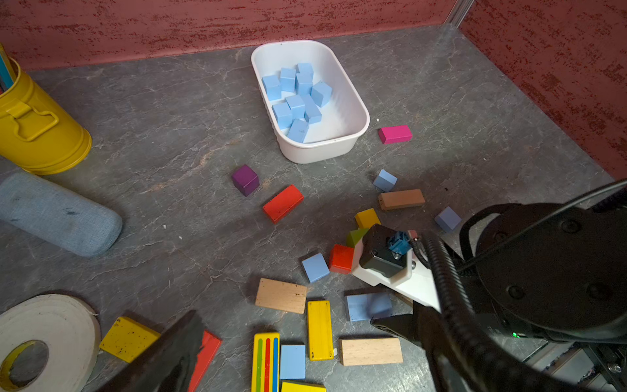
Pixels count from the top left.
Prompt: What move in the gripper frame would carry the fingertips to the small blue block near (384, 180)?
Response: 12.5 centimeters right, then 6.0 centimeters down, then 27.9 centimeters forward

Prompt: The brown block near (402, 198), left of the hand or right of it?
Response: Right

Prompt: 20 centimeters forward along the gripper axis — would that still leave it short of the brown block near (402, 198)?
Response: Yes

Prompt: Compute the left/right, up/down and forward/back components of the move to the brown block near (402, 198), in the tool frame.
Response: 15.3 centimeters right, then 8.5 centimeters down, then 26.5 centimeters forward

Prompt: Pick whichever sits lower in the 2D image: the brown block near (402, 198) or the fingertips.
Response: The fingertips

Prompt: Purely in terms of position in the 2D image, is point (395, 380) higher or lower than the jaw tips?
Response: Lower

